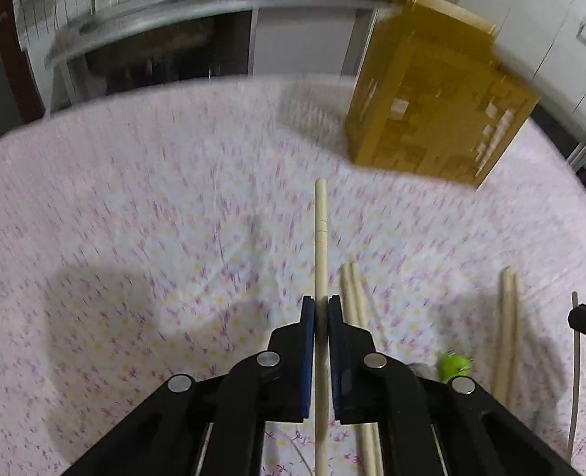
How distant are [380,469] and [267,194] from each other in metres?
0.21

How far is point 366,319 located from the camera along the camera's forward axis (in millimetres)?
175

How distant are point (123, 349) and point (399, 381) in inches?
6.38

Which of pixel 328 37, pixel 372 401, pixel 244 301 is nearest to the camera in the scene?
pixel 372 401

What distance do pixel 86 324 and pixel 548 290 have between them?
1.312 feet

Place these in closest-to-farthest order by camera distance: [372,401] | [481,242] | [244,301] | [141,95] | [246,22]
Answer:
[372,401]
[244,301]
[481,242]
[141,95]
[246,22]

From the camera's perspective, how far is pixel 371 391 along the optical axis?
0.210 feet

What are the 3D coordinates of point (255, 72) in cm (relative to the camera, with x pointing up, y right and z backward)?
(60.9, -15.2, -91.7)

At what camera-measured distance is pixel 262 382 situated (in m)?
0.07

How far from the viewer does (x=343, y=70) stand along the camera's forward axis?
4.002 feet

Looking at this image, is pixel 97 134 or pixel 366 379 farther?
pixel 97 134

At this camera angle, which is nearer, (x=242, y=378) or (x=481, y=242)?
(x=242, y=378)

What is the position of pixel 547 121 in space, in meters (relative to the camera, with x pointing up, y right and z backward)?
(0.536, 1.133, -0.811)

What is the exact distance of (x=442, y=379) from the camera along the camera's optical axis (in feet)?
0.51

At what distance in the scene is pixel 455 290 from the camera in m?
0.19

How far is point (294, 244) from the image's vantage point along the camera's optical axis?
200 mm

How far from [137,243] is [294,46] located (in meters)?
1.06

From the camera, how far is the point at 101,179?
21.3 cm

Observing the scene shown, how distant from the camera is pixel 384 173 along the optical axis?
9.94 inches

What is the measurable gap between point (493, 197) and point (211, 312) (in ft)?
0.99

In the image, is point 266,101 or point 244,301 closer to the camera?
point 244,301

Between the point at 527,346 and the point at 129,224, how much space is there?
13.34 inches

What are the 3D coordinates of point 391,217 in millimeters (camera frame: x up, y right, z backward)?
(17, 81, -224)
